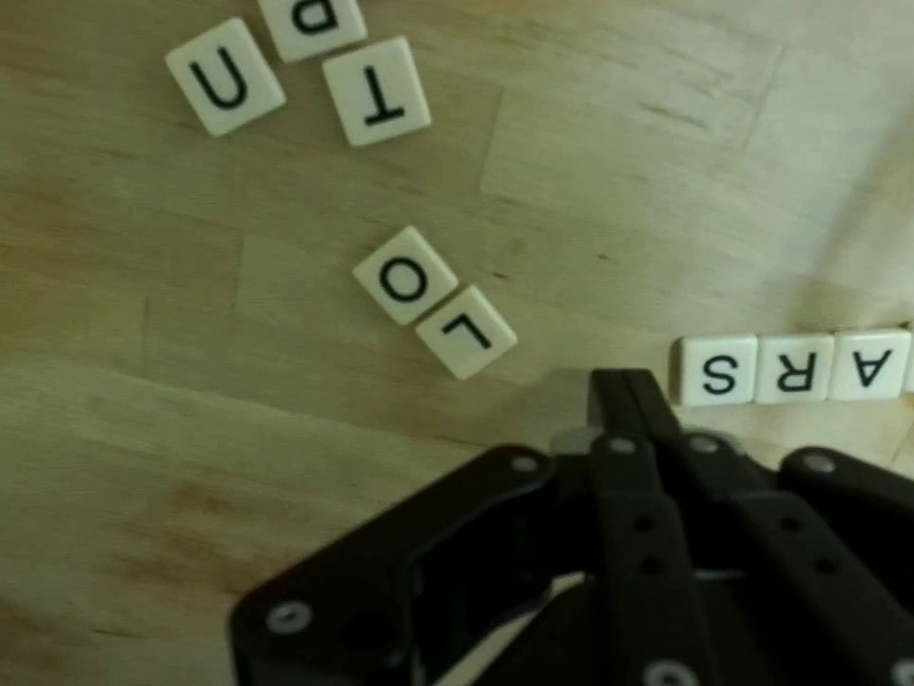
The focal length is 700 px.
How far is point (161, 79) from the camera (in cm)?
15.1
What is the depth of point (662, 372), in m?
0.18
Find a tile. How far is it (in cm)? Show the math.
Location: (374, 84)
Edge pixels: (336, 105), (419, 80)
Size in the image = sqrt((419 - 336)^2 + (105 - 80)^2) = 87 px
Real size: about 1.9 cm
Depth = focal length * real size / size in the image = 700 * 1.9 / 87 = 15.3 cm
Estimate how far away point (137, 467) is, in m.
0.19
